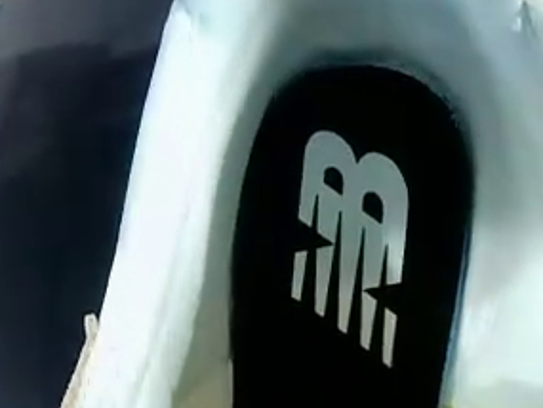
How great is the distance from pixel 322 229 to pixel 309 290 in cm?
1.6

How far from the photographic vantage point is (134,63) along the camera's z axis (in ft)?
0.66

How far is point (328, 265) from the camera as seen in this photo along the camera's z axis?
0.324 feet

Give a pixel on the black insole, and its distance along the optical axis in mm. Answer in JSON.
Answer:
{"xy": [347, 267], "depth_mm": 98}

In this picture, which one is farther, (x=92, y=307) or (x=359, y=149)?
(x=92, y=307)

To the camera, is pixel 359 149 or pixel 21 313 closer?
pixel 359 149

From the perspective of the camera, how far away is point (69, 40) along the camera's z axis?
0.23 meters

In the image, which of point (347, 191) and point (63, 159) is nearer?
point (347, 191)

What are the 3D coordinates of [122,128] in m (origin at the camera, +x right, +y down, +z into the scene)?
(-0.075, -0.039, 0.189)

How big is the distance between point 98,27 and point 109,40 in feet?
0.08

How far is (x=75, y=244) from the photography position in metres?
0.18

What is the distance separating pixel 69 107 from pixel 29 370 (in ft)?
0.48

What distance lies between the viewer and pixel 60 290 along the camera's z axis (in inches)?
7.18

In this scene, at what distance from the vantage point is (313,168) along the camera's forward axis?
10.5 centimetres

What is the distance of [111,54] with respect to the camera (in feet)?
0.69

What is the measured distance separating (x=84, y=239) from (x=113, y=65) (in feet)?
0.31

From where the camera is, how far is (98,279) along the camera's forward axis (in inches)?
6.85

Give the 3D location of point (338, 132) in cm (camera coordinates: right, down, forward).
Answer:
(1.7, -1.9, 10.6)
